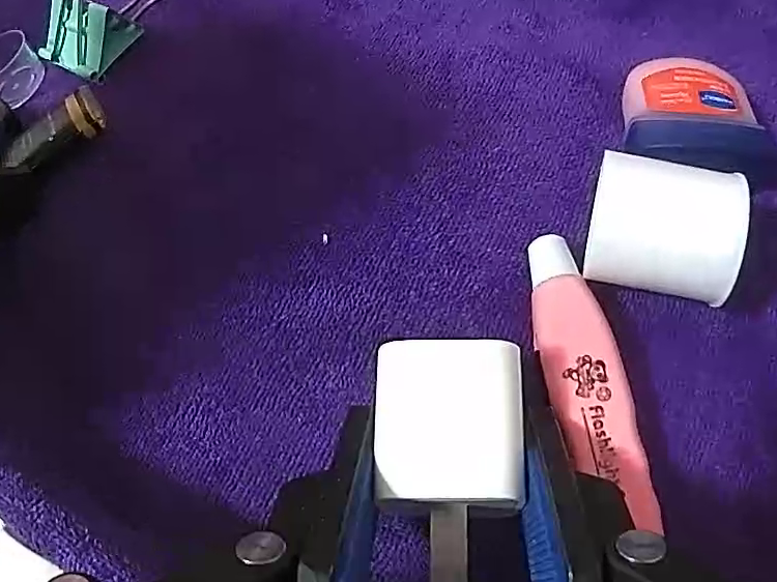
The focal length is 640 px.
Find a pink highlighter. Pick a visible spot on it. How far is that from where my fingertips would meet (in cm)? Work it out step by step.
Where the fingertips would meet: at (456, 440), depth ~ 12.9 cm
Pink highlighter: at (583, 372), depth ~ 11.9 cm
Forward = object depth - fingertip depth = 11.9 - 12.9 = -1.0 cm
Right of the fingertips ~ 2.4 cm
Down from the fingertips ~ -1.6 cm
Straight-line distance = sqrt(forward**2 + right**2 + down**2) = sqrt((-1.0)**2 + 2.4**2 + (-1.6)**2) = 3.1 cm
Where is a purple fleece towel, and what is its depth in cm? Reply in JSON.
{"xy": [371, 91], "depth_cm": 17.3}
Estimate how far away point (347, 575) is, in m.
0.08
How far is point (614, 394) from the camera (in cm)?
11.6
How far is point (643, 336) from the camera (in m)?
0.13
